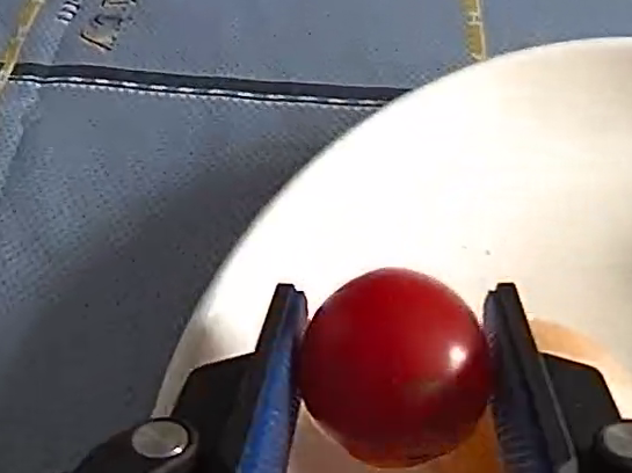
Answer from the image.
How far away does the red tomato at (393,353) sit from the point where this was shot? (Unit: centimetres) 10.0 cm
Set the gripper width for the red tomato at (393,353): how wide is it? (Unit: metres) 0.030 m
